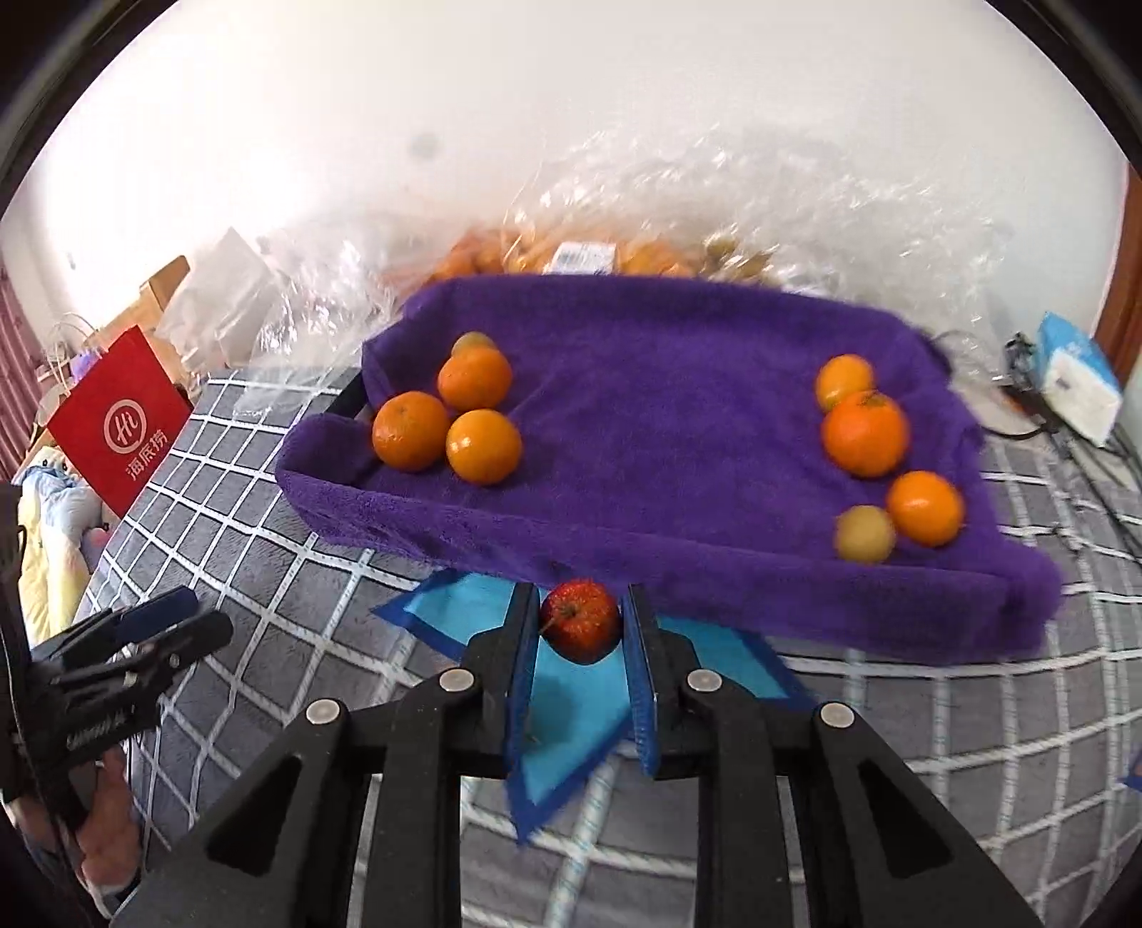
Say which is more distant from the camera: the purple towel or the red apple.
The purple towel

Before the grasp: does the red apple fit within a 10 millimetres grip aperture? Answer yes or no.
No

